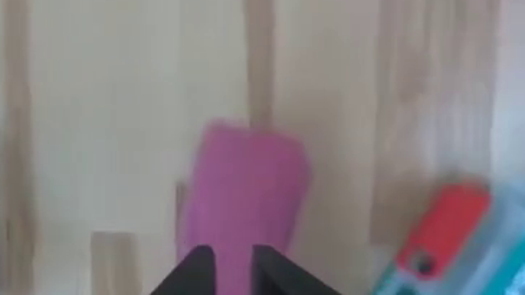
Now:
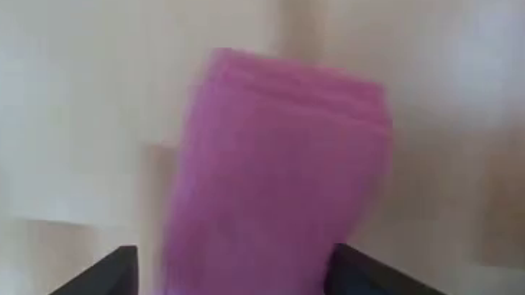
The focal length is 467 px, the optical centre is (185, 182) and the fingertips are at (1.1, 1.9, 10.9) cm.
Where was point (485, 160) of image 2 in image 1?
[365, 184]
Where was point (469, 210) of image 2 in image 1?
[360, 213]
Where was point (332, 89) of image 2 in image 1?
[276, 145]
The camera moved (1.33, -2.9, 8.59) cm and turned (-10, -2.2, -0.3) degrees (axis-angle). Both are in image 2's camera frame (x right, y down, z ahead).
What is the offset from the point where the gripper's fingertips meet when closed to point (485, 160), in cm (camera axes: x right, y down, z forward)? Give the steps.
Match in image 1: (365, 184)
Lens distortion: small
Without the rotation = (365, 184) rotated by (10, 2.2, 0.3) degrees = (389, 102)
Shift in x = 389 − 485 = -96 px
Pixels from centre = 389 − 185 = 204 px
Depth = (focal length × move right − pixels from centre × move ahead) ÷ shift = (467 × 1.33 − 204 × 8.59) ÷ (-96) = (621.11 − 1752.36) ÷ (-96) = -1131.25 ÷ (-96) = 11.8 cm
Right of the camera = (x − centre x) × depth ÷ focal length = (485 − 185) × 11.8 ÷ 467 = 7.6 cm
Down from the camera = (y − centre y) × depth ÷ focal length = (160 − 182) × 11.8 ÷ 467 = -0.6 cm
Offset = (right, down, depth) − fingertips = (7.6, -0.6, 11.8) − (1.1, 1.9, 10.9) = (6.5, -2.5, 0.9) cm
If I closed now, would that point be between the fingertips? no
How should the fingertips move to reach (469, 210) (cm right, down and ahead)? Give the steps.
Match in image 1: (360, 213)
Lens distortion: small
Without the rotation = (360, 213) rotated by (10, 2.2, 0.3) degrees = (382, 132)
Shift in x = 382 − 469 = -87 px
Pixels from centre = 382 − 185 = 197 px
Depth = (focal length × move right − pixels from centre × move ahead) ÷ shift = (467 × 1.33 − 197 × 8.59) ÷ (-87) = (621.11 − 1692.23) ÷ (-87) = -1071.12 ÷ (-87) = 12.3 cm
Right of the camera = (x − centre x) × depth ÷ focal length = (469 − 185) × 12.3 ÷ 467 = 7.5 cm
Down from the camera = (y − centre y) × depth ÷ focal length = (210 − 182) × 12.3 ÷ 467 = 0.7 cm
Offset = (right, down, depth) − fingertips = (7.5, 0.7, 12.3) − (1.1, 1.9, 10.9) = (6.4, -1.2, 1.4) cm
If I closed now, would that point be between the fingertips? no
